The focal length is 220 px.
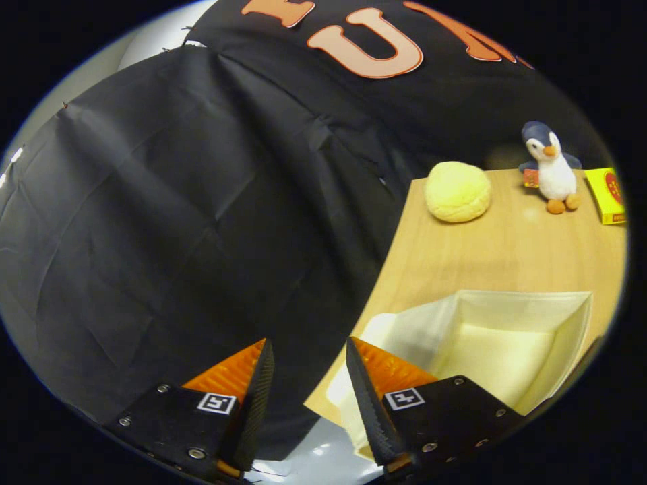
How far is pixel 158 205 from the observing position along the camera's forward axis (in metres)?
0.472

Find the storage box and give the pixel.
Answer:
[513,336]

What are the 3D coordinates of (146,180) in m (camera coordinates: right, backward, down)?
(-0.480, -0.444, -0.205)

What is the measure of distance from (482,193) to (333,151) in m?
0.601

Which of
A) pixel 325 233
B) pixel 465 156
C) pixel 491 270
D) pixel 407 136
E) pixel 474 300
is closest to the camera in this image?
pixel 474 300

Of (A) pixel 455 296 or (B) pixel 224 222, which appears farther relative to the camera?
(B) pixel 224 222

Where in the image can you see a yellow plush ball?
(458, 192)

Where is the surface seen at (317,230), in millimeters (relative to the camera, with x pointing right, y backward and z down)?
(-22, -858, -53)

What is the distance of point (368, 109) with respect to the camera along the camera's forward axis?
2.187 feet

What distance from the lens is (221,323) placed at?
0.567 metres

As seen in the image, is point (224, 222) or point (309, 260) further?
point (309, 260)

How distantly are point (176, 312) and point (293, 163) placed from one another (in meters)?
0.698

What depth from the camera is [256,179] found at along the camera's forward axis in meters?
0.657

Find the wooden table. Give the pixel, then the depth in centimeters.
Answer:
(473, 256), 37.9 centimeters

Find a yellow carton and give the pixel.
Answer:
(606, 195)

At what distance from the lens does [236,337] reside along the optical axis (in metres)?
0.591

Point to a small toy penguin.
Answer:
(550, 168)

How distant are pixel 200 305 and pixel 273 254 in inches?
11.65

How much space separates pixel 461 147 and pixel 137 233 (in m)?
1.033

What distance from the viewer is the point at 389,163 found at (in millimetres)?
847

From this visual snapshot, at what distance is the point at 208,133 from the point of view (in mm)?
550

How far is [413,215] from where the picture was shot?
56.3 centimetres
